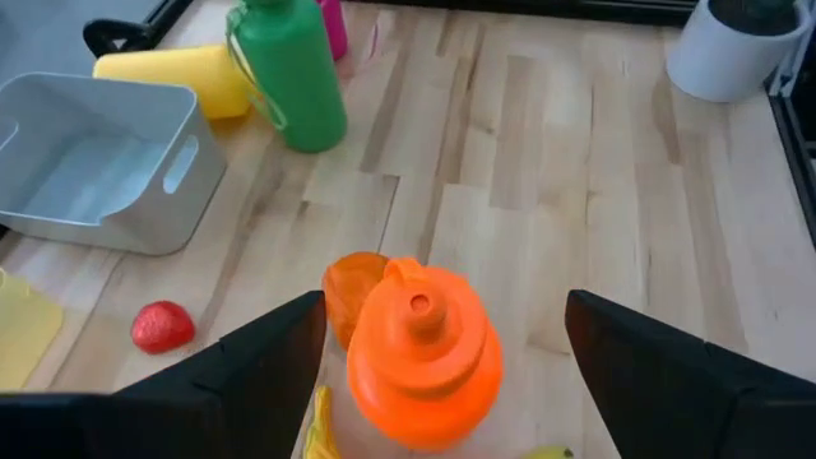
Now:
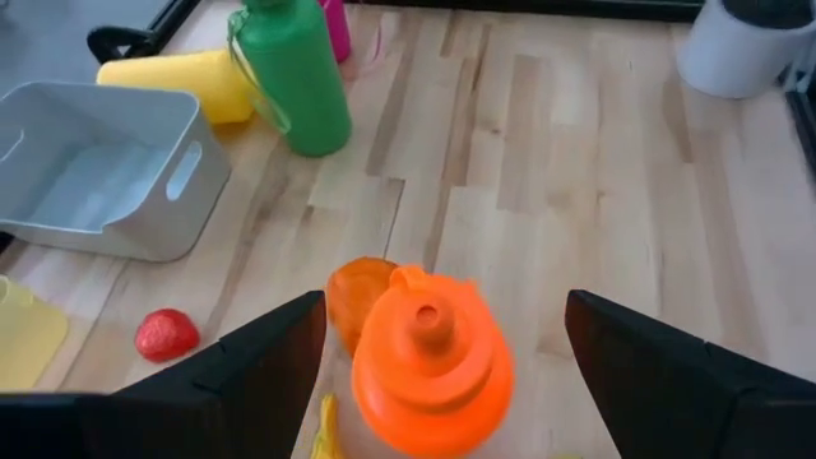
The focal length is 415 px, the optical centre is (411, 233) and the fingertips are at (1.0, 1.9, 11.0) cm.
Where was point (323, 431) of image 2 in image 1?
[316, 421]
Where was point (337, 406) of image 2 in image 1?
[331, 396]
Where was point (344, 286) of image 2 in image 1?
[339, 280]
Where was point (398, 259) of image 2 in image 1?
[391, 254]
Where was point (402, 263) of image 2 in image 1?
[395, 257]
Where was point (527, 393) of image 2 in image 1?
[515, 386]
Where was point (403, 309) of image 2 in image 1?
[396, 298]
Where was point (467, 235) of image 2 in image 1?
[459, 231]
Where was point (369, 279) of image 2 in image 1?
[363, 274]
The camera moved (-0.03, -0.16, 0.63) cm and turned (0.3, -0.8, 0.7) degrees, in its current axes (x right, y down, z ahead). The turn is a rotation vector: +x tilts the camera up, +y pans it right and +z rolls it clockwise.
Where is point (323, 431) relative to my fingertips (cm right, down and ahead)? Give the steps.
In image 1: (316, 421)
Lens distortion: small
Without the rotation = (316, 421) rotated by (-0.3, 0.8, -0.7) degrees = (324, 424)
Parallax in y = 424 − 431 = -7 px, too small to triangulate
Estimated depth ≈ 27.5 cm
Right of the camera = (x − centre x) × depth ÷ focal length = (323 − 411) × 27.5 ÷ 415 = -5.8 cm
Down from the camera = (y − centre y) × depth ÷ focal length = (431 − 233) × 27.5 ÷ 415 = 13.1 cm
Offset = (right, down, depth) − fingertips = (-5.8, 13.1, 27.5) − (1.0, 1.9, 11.0) = (-6.8, 11.2, 16.5) cm
Is that point where the fingertips would close? no
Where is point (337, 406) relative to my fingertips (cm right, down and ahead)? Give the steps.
In image 1: (331, 396)
Lens distortion: small
Without the rotation = (331, 396) rotated by (-0.3, 0.8, -0.7) degrees = (339, 399)
Parallax in y = 399 − 406 = -7 px, too small to triangulate
Estimated depth ≈ 29.6 cm
Right of the camera = (x − centre x) × depth ÷ focal length = (337 − 411) × 29.6 ÷ 415 = -5.3 cm
Down from the camera = (y − centre y) × depth ÷ focal length = (406 − 233) × 29.6 ÷ 415 = 12.3 cm
Offset = (right, down, depth) − fingertips = (-5.3, 12.3, 29.6) − (1.0, 1.9, 11.0) = (-6.3, 10.4, 18.6) cm
Is that point where the fingertips would close? no
